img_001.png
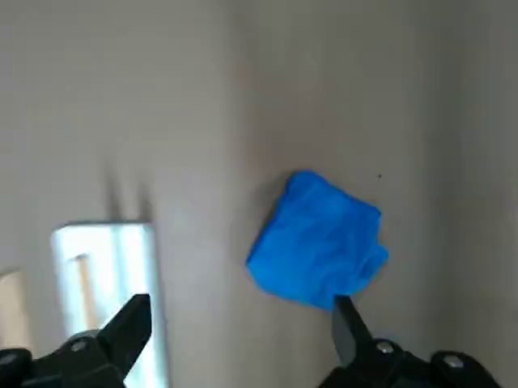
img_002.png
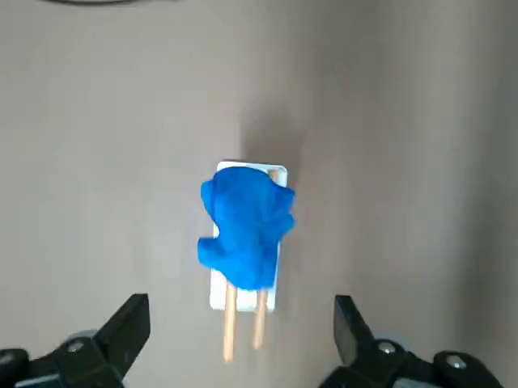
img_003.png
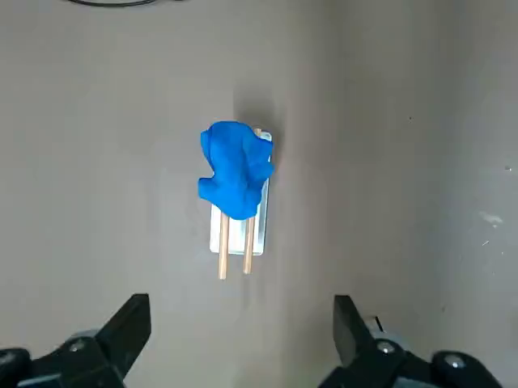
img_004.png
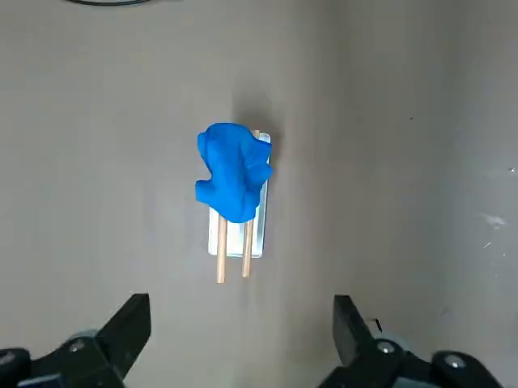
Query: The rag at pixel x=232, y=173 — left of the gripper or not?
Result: yes
